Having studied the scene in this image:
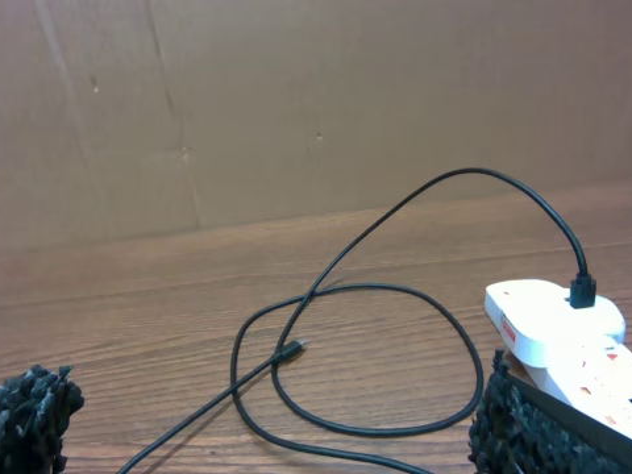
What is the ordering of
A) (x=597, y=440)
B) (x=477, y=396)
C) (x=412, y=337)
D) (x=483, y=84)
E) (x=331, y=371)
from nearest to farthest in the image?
(x=597, y=440)
(x=477, y=396)
(x=331, y=371)
(x=412, y=337)
(x=483, y=84)

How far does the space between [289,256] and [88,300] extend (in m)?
0.248

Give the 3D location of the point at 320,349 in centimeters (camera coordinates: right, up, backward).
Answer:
(0.3, -9.9, -37.7)

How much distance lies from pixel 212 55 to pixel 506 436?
55.9cm

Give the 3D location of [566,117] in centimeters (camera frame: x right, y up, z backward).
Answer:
(33.0, 15.8, -59.4)

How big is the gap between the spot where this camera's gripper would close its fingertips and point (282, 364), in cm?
28.1

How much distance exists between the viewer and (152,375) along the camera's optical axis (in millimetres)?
366

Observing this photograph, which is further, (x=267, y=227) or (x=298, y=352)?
(x=267, y=227)

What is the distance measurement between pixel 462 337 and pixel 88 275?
46.4 cm

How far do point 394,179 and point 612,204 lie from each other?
0.872 feet

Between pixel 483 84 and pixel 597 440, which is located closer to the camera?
pixel 597 440

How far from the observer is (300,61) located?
551 mm

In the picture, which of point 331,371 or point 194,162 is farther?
point 194,162

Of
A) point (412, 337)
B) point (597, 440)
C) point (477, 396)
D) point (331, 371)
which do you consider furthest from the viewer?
point (412, 337)

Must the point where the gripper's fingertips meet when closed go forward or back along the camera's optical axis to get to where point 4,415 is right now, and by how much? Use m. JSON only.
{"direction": "back", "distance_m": 0.026}

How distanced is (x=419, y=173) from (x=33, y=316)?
1.744ft

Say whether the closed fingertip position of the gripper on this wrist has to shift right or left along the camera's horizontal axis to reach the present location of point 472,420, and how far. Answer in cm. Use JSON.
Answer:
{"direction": "right", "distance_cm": 11.4}

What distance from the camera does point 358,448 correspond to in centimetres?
28.7

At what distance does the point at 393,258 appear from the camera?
501 millimetres

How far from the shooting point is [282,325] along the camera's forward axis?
411 millimetres

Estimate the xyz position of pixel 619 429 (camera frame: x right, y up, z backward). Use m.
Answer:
(0.166, -0.106, -0.251)

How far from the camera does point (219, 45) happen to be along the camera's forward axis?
0.539 m

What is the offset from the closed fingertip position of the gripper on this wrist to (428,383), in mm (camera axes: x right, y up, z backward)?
(93, -77, -237)

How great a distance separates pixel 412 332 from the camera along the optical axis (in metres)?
0.386

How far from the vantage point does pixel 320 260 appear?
51.5cm

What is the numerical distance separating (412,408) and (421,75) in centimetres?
42.2

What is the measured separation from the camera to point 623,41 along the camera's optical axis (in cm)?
55.7
